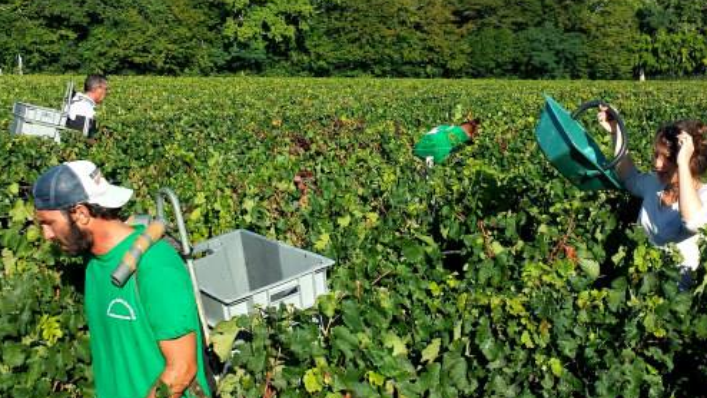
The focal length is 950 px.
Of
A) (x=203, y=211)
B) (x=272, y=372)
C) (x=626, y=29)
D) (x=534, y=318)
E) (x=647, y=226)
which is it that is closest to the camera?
(x=272, y=372)

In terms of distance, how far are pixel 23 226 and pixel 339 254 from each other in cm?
188

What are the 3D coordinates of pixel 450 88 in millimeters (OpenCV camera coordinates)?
(3659, -4205, 35729)

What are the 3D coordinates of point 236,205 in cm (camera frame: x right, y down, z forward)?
(-82, 4, 667)

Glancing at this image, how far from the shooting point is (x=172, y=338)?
2953 mm

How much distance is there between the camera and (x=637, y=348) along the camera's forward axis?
346 cm

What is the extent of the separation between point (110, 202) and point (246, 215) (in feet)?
9.25

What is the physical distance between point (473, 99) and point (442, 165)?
15.7 m

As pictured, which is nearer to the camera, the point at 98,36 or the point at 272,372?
the point at 272,372

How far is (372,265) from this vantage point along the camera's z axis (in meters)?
3.95

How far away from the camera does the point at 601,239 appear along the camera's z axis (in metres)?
4.41

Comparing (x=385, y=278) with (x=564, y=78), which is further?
(x=564, y=78)

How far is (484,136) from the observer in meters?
11.0

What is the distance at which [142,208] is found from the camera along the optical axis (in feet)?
23.3

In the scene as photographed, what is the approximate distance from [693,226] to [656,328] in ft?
2.31

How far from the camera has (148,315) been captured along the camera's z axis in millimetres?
2996

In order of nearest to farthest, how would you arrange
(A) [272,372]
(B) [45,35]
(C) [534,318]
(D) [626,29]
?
(A) [272,372] < (C) [534,318] < (B) [45,35] < (D) [626,29]

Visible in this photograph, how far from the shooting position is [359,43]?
68615 millimetres

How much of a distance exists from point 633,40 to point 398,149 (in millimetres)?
69755

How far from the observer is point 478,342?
11.2 feet

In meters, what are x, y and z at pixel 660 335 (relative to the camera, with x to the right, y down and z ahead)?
(1.06, 0.47, 3.30)

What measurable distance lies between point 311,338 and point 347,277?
0.55m

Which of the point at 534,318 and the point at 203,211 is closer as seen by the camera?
the point at 534,318
